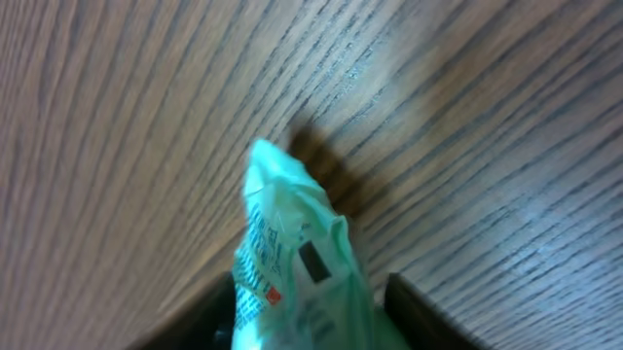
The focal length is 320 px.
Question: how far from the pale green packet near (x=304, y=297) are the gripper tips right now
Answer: Roughly 1.4 cm.

